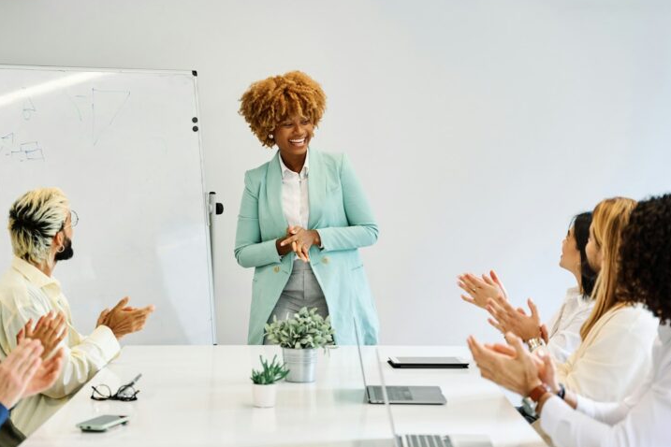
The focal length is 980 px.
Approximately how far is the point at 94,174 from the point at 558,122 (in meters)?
2.17

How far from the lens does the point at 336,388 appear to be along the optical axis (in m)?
2.57

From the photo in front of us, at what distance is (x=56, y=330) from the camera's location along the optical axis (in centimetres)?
237

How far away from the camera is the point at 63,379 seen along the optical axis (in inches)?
102

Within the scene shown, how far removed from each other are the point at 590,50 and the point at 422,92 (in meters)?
0.81

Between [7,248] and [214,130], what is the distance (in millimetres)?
1096

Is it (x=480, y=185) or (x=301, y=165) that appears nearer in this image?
(x=301, y=165)

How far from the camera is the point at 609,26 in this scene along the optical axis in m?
4.66

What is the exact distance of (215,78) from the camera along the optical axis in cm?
459

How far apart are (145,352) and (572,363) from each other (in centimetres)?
132

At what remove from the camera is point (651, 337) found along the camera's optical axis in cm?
244

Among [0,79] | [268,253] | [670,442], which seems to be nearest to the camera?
[670,442]

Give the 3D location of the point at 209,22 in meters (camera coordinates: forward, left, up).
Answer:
(4.57, 0.59, 0.94)

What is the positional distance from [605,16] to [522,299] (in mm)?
1385

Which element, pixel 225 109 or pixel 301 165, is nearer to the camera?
pixel 301 165

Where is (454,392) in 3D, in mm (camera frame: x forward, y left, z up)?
(2556, -308, -439)

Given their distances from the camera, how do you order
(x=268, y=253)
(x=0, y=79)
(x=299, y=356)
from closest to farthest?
(x=299, y=356)
(x=268, y=253)
(x=0, y=79)

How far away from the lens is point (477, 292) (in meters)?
3.10

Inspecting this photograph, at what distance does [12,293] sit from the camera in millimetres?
2613

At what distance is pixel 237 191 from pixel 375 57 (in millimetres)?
907

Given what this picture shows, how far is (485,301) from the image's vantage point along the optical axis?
10.2 ft

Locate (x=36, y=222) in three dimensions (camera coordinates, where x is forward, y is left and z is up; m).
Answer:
(2.73, 0.85, 0.00)

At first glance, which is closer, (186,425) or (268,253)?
(186,425)
